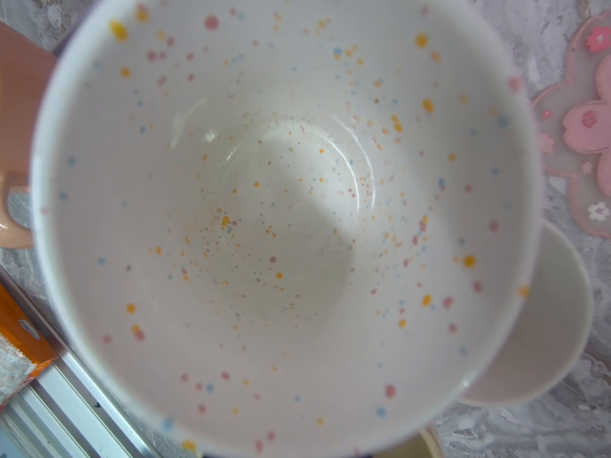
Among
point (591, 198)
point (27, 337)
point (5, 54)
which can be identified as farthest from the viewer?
point (591, 198)

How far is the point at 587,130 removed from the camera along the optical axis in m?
0.208

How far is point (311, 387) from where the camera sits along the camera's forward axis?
67mm

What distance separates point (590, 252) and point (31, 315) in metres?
0.460

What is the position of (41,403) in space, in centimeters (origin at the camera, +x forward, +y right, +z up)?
(21.3, -23.3, -14.4)

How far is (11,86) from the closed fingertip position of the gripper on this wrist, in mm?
174

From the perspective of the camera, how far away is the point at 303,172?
0.126 metres

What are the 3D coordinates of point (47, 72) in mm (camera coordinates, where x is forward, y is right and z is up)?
(136, -149, 85)

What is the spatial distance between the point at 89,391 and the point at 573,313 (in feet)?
1.105

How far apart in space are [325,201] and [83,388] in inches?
10.38

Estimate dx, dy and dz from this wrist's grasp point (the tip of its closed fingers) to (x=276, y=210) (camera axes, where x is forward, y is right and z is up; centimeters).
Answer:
(3.2, -0.7, 5.7)

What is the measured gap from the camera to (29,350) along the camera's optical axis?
184 mm

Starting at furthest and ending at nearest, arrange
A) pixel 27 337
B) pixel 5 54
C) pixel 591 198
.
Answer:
pixel 591 198 > pixel 27 337 > pixel 5 54

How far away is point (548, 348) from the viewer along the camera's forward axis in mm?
130

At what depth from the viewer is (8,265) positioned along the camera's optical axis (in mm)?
205

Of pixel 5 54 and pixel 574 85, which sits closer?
pixel 5 54

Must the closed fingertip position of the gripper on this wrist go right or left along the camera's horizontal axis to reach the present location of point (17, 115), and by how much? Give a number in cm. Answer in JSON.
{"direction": "left", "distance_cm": 13.4}

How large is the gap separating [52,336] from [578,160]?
0.447m

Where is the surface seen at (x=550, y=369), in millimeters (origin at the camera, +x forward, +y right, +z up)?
(127, 110, -60)

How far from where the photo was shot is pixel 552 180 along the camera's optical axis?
0.691ft

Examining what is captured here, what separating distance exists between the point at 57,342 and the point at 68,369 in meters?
0.024

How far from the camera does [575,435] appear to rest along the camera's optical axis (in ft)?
0.730

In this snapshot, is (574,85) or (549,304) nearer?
(549,304)

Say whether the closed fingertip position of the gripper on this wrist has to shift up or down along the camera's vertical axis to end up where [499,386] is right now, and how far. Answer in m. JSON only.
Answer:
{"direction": "down", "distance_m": 0.021}

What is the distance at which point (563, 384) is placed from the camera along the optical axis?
0.722ft

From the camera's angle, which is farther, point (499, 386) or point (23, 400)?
point (23, 400)

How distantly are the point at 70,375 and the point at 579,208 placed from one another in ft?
1.427
